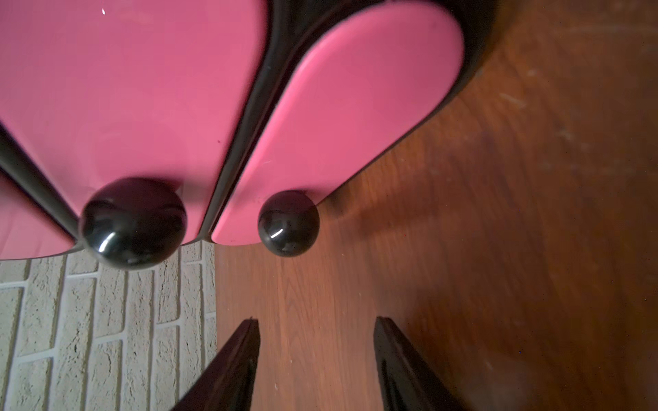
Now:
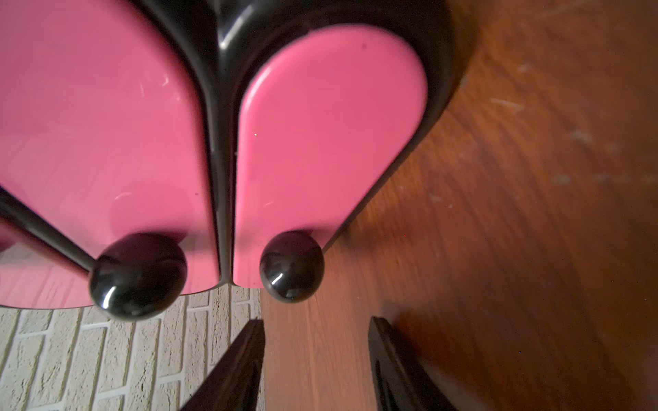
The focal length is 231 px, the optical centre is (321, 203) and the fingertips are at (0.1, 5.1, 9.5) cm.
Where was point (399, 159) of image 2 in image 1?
[409, 133]
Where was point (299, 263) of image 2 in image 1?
[299, 221]
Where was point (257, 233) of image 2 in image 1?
[258, 190]
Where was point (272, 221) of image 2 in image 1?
[274, 179]
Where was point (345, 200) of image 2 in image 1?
[349, 165]
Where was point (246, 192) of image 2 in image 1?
[268, 147]
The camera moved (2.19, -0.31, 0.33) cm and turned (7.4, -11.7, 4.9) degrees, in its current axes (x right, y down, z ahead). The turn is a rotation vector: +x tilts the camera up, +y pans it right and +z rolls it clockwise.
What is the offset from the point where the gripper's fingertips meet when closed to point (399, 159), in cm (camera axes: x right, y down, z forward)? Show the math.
Match in image 1: (409, 133)
Lens distortion: small
Without the rotation = (409, 133) rotated by (-7.4, 11.7, -4.9) degrees = (458, 149)
Parallax in x = 458 − 399 = 59 px
Pixels from centre = 458 − 321 = 137 px
Depth = (focal length × move right − pixels from centre × move ahead) / parallax = (231 × 2.19 − 137 × 0.33) / 59 = (505.89 − 45.21) / 59 = 460.68 / 59 = 7.8 cm
Right of the camera = (x − centre x) × depth / focal length = (399 − 321) × 7.8 / 231 = 2.6 cm
Down from the camera = (y − centre y) × depth / focal length = (159 − 203) × 7.8 / 231 = -1.5 cm
From the fingertips = (right, down, depth) − fingertips = (2.6, -1.5, 7.8) − (0.1, 5.1, 9.5) = (2.5, -6.6, -1.7) cm
Between the fingers? no
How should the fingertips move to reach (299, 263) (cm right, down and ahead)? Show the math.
Match in image 1: (299, 221)
Lens distortion: small
Without the rotation = (299, 221) rotated by (-7.4, 11.7, -4.9) degrees = (349, 251)
Parallax in x = 349 − 299 = 50 px
Pixels from centre = 349 − 321 = 28 px
Depth = (focal length × move right − pixels from centre × move ahead) / parallax = (231 × 2.19 − 28 × 0.33) / 50 = (505.89 − 9.24) / 50 = 496.65 / 50 = 9.9 cm
Right of the camera ≈ -1.0 cm
Down from the camera ≈ 2.4 cm
From the fingertips = (right, down, depth) − fingertips = (-1.0, 2.4, 9.9) − (0.1, 5.1, 9.5) = (-1.1, -2.7, 0.4) cm
Between the fingers? no
